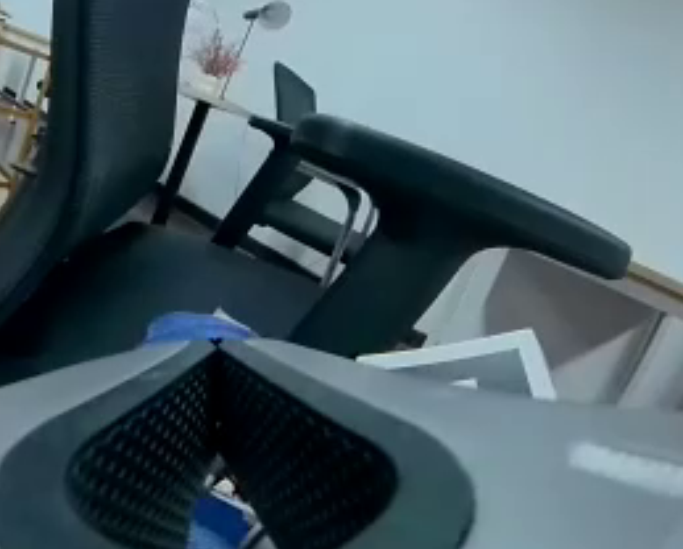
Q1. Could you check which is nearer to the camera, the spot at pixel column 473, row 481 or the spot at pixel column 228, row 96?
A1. the spot at pixel column 473, row 481

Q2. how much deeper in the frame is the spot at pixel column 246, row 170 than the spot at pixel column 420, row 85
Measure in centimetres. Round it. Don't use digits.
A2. thirty-five centimetres

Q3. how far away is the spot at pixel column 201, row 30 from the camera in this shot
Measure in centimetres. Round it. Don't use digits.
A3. one hundred thirty-nine centimetres

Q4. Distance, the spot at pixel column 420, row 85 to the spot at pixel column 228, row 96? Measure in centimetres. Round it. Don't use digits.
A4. one hundred sixteen centimetres

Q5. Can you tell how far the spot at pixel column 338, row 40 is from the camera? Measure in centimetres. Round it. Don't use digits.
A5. one hundred ninety-seven centimetres

